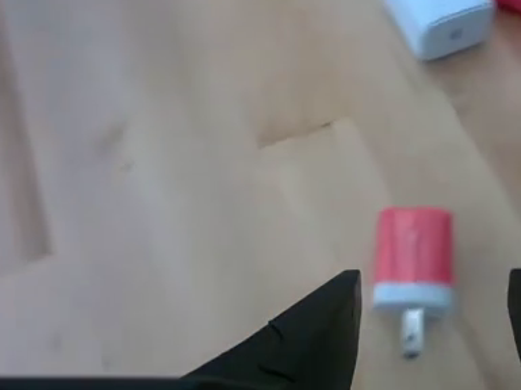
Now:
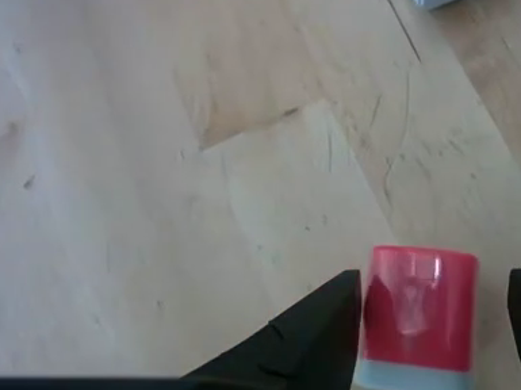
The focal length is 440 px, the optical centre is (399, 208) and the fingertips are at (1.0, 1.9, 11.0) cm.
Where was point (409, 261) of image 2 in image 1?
[409, 216]
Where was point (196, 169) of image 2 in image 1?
[254, 162]
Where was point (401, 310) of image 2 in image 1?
[404, 247]
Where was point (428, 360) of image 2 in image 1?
[424, 278]
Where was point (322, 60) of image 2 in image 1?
[349, 90]
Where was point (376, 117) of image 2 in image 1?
[387, 132]
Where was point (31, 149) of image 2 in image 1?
[130, 142]
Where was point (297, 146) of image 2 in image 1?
[329, 149]
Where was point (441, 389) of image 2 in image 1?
[434, 299]
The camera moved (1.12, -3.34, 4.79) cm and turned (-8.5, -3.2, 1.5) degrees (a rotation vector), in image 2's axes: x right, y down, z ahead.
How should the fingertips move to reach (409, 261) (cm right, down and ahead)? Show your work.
Match in image 1: (409, 216)
Lens distortion: small
Corrected for the turn = (409, 216) rotated by (8.5, 3.2, -1.5) degrees = (433, 150)
Shift in y = 150 - 261 = -111 px
Pixels from centre = 150 - 208 = -58 px
Depth = (focal length · move down - pixels from centre · move ahead) / shift = (440 · (-3.34) - (-58) · 4.79) / (-111) = (-1469.6 - (-277.82)) / (-111) = -1191.78 / (-111) = 10.7 cm
Right of the camera = (x - centre x) · depth / focal length = (409 - 399) · 10.7 / 440 = 0.2 cm
Down from the camera = (y - centre y) · depth / focal length = (261 - 208) · 10.7 / 440 = 1.3 cm
From the fingertips = (right, down, depth) - fingertips = (0.2, 1.3, 10.7) - (1.0, 1.9, 11.0) = (-0.8, -0.6, -0.3) cm
Between the fingers? yes
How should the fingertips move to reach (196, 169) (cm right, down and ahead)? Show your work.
Match in image 1: (254, 162)
Lens distortion: small
Corrected for the turn = (254, 162) rotated by (8.5, 3.2, -1.5) degrees = (275, 99)
Shift in x = 275 - 196 = 79 px
Pixels from centre = 275 - 399 = -124 px
Depth = (focal length · move right - pixels from centre · move ahead) / shift = (440 · 1.12 - (-124) · 4.79) / 79 = (492.8 - (-593.96)) / 79 = 1086.76 / 79 = 13.8 cm
Right of the camera = (x - centre x) · depth / focal length = (196 - 399) · 13.8 / 440 = -6.4 cm
Down from the camera = (y - centre y) · depth / focal length = (169 - 208) · 13.8 / 440 = -1.2 cm
From the fingertips = (right, down, depth) - fingertips = (-6.4, -1.2, 13.8) - (1.0, 1.9, 11.0) = (-7.4, -3.1, 2.8) cm
Between the fingers? no
